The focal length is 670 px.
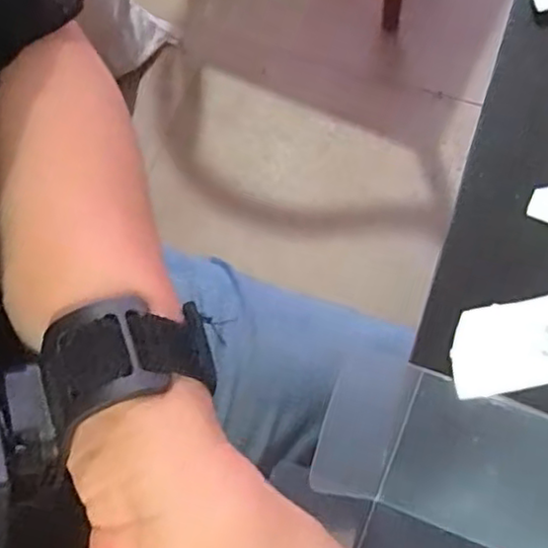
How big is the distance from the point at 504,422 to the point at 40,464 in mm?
173

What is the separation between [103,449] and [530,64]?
0.889ft

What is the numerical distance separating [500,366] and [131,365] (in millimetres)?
157

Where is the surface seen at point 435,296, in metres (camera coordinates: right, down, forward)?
(0.073, 0.010, 0.297)

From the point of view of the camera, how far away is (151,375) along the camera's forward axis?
20.6 centimetres

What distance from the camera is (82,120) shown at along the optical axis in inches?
10.08

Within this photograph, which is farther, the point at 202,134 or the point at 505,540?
the point at 202,134

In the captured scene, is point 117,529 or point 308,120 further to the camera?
point 308,120

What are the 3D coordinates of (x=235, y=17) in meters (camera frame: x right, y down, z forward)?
(-0.071, -0.494, 1.292)

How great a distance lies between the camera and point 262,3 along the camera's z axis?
1259mm

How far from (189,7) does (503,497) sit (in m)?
1.237

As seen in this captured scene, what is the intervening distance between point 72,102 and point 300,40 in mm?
1086

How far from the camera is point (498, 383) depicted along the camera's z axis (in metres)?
0.278

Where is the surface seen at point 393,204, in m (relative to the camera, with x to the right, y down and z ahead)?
(0.198, -0.114, 1.090)

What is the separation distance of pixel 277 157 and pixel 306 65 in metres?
0.237

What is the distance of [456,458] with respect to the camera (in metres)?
0.270

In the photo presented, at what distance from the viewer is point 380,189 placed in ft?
3.662

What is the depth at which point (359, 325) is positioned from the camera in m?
0.453

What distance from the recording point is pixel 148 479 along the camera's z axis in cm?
19.5

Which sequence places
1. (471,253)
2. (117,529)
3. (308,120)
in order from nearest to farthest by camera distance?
1. (117,529)
2. (471,253)
3. (308,120)

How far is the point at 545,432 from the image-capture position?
262 mm

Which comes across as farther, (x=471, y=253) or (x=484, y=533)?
(x=471, y=253)

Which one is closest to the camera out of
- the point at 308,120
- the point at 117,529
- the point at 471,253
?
the point at 117,529
